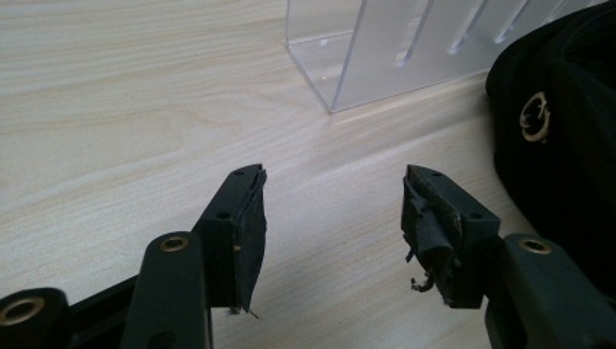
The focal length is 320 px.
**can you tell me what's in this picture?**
a black two-fingered gripper with worn pads is open over a light wood-grain surface, with a clear slotted plastic piece and a black fabric item with a tan logo nearby.

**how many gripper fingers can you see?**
there are two gripper fingers.

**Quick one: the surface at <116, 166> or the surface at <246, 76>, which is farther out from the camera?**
surface at <246, 76>

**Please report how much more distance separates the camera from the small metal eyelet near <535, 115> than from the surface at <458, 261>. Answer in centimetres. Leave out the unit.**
8.5

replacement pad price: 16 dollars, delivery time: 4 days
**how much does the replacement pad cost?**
the replacement pad costs 16 dollars.

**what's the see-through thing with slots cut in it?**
it's a clear plastic holder or stand with slots in its side.

